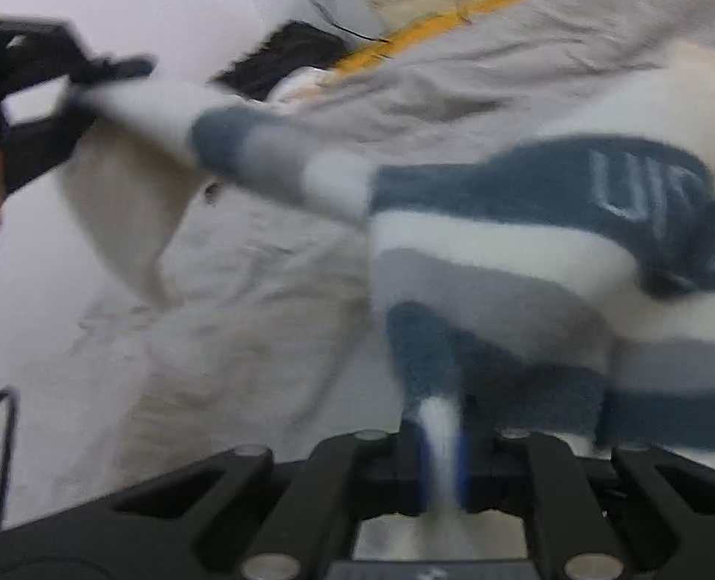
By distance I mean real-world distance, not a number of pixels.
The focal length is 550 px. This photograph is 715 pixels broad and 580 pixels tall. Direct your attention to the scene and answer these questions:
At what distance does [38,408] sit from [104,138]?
417 mm

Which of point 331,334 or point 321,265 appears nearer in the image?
point 331,334

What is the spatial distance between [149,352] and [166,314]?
0.296ft

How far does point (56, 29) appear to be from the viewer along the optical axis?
0.269 m

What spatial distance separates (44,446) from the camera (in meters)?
0.503

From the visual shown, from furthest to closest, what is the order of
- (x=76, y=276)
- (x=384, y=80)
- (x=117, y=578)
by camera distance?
(x=76, y=276) > (x=384, y=80) > (x=117, y=578)

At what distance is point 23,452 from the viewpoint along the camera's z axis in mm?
523

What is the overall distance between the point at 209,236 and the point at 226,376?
1.131 feet

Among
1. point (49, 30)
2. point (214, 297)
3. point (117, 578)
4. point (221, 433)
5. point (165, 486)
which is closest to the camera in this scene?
point (117, 578)

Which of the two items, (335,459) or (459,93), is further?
(459,93)

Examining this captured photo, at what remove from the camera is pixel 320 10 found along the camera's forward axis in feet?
4.550

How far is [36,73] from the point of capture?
10.83 inches

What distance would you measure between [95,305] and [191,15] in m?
1.046

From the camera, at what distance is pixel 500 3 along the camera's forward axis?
87.0 cm

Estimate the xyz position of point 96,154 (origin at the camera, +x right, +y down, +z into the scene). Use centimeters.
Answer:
(-17.7, -8.8, 33.0)

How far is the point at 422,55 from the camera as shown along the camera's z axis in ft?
2.437

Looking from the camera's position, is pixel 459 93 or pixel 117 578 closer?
pixel 117 578

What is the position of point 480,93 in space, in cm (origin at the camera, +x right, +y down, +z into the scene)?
(15.0, -24.9, 65.2)

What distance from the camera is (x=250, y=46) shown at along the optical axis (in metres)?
1.531

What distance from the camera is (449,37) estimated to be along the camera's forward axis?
2.431 feet

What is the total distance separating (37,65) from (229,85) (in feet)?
3.671

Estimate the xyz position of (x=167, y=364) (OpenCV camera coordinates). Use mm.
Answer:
(-185, 72, 508)

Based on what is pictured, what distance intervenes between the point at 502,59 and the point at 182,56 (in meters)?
1.063
